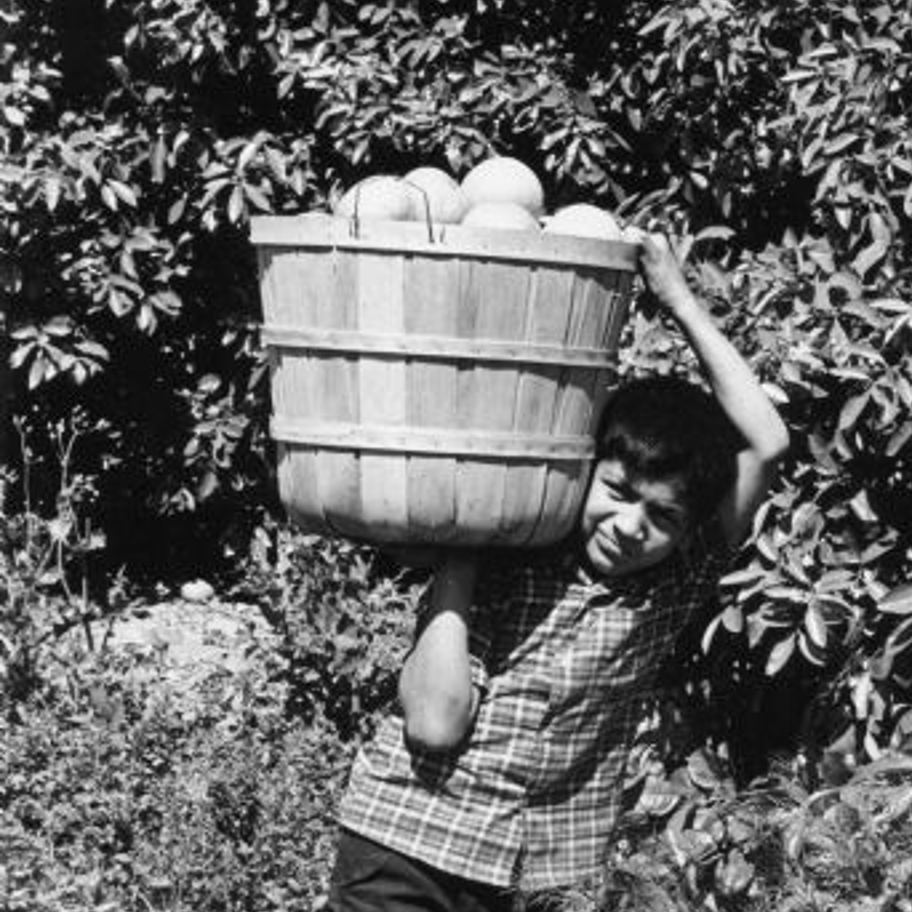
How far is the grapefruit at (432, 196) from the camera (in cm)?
268.0
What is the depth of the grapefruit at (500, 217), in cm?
263.9
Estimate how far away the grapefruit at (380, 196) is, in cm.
258.0
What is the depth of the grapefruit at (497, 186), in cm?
274.6
